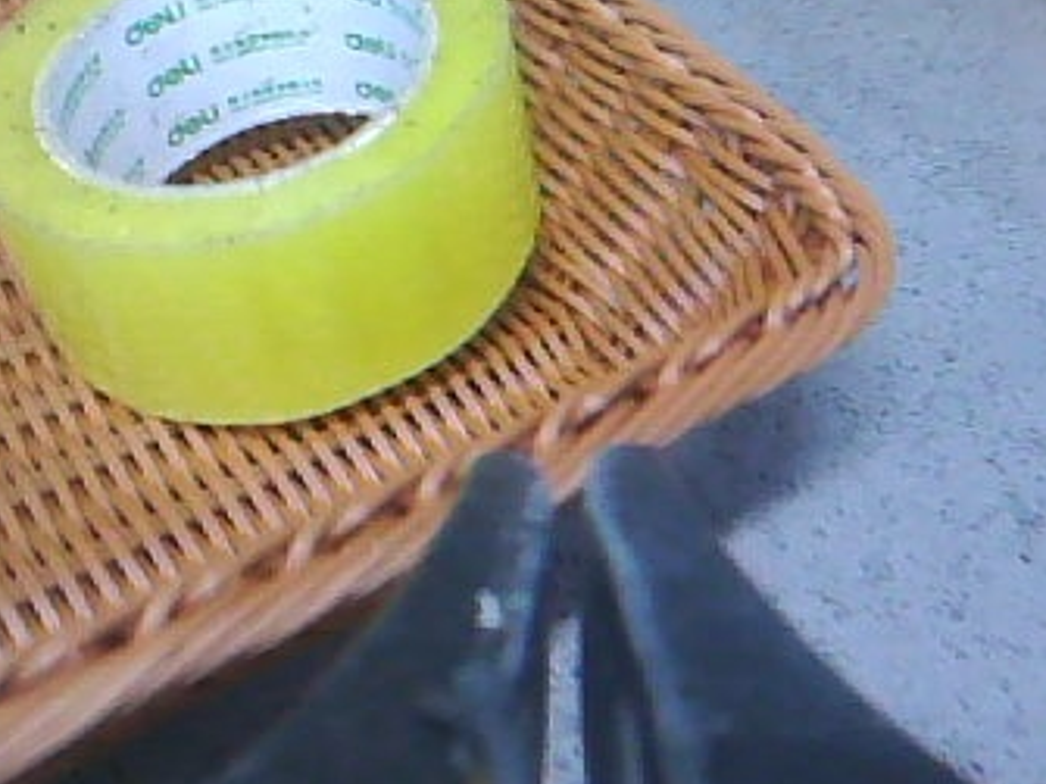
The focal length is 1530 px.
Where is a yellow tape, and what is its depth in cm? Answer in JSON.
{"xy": [257, 298], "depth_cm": 27.4}
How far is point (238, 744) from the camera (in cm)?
26.6
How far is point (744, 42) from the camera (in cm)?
44.0
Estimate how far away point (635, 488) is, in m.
0.106
